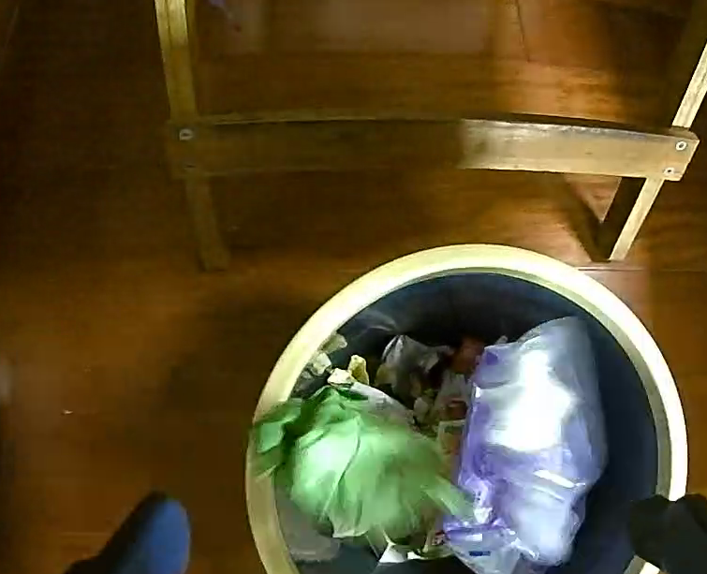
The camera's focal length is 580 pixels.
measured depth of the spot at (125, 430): 51 cm
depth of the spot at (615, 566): 29 cm
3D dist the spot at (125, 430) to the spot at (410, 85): 45 cm
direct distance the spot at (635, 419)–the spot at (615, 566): 9 cm
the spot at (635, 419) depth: 32 cm
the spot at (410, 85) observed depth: 59 cm
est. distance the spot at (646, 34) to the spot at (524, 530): 63 cm
